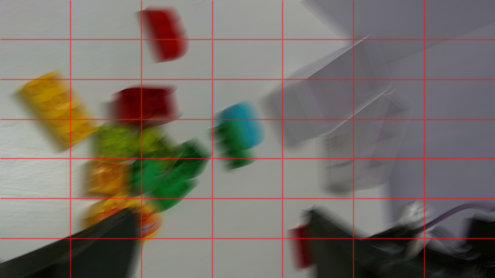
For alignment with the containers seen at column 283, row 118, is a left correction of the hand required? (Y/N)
N.
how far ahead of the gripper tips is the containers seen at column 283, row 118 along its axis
Approx. 33.4 cm.
